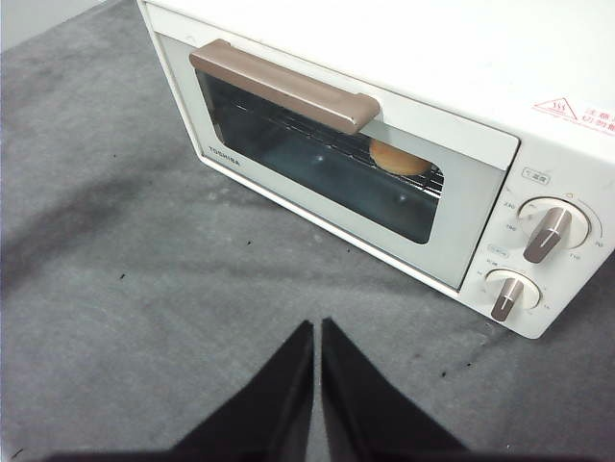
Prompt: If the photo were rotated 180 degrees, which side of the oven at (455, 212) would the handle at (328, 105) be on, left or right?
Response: right

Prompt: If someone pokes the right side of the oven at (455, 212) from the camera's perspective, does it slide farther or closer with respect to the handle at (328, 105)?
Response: closer

